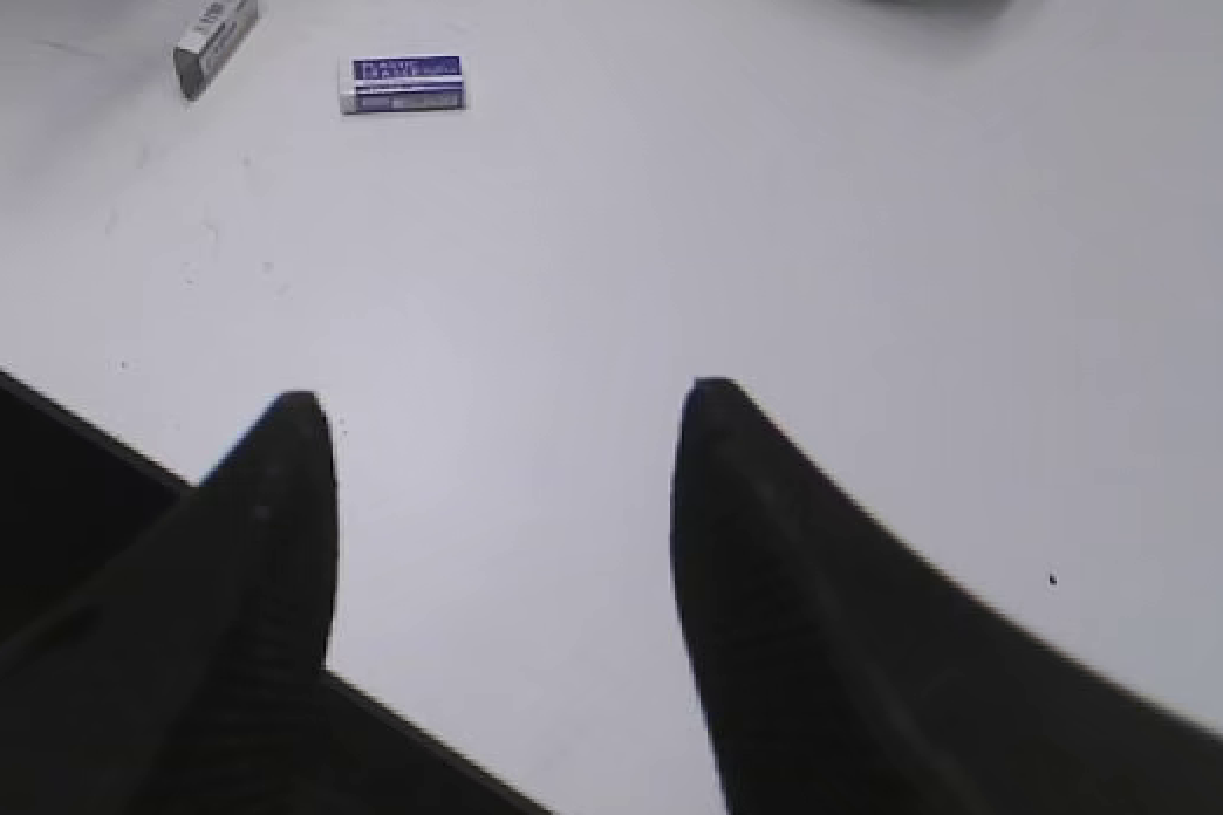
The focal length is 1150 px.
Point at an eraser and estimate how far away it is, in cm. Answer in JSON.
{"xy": [420, 83], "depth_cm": 43.9}
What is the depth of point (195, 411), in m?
0.36
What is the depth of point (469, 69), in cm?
45.9
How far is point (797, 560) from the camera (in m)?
0.09
